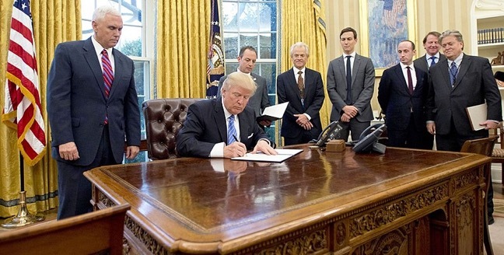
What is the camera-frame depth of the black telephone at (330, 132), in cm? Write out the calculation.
Edges: (339, 121), (315, 145)
Actual size across the view ≈ 23.7 cm
Size in the image = √((339 − 315)² + (145 − 121)²) = 34 px
Focal length ≈ 390 px
Distance from the camera = focal length × actual size ÷ size in the image = 390 × 23.7 ÷ 34 = 271.9 cm
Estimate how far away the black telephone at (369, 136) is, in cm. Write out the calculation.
Edges: (352, 148), (385, 147)
Actual size across the view ≈ 20.0 cm
Size in the image = √((385 − 352)² + (148 − 147)²) = 33 px
Distance from the camera = focal length × actual size ÷ size in the image = 390 × 20.0 ÷ 33 = 236.4 cm
